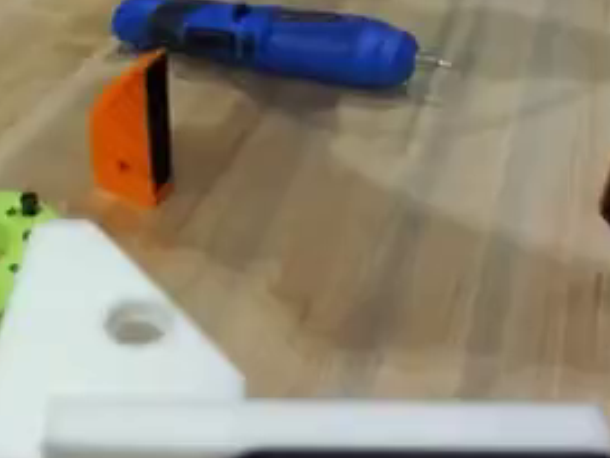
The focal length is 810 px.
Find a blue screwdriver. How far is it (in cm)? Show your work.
Location: (331, 48)
Opposite edges: (115, 17), (447, 64)
Size in the image = √((447 - 115)² + (64 - 17)²) = 335 px
Actual size ≈ 23.1 cm
Distance from the camera = focal length × actual size / size in the image = 810 × 23.1 / 335 = 55.9 cm
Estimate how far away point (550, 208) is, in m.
0.437
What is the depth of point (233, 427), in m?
0.102
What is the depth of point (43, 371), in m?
0.121
